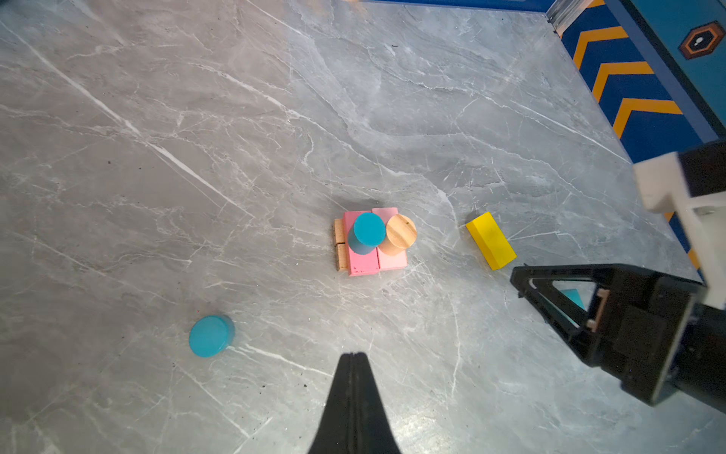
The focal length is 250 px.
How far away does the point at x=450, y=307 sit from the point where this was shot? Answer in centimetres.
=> 28.4
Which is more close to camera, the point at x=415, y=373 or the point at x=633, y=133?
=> point at x=415, y=373
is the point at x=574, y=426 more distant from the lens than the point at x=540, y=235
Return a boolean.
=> False
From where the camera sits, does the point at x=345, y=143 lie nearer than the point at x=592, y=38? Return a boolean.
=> True
